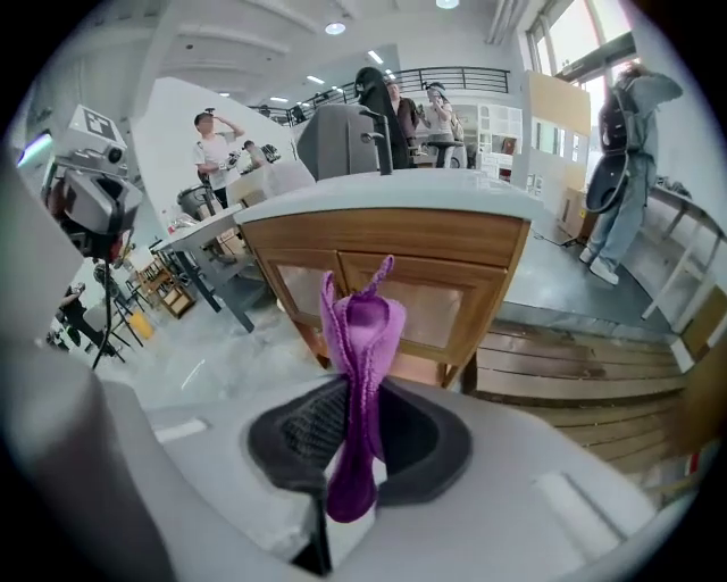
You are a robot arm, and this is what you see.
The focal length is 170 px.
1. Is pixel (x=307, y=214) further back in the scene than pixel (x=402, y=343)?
No
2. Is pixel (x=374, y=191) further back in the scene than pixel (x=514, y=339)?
No
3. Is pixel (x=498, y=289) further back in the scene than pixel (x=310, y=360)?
No
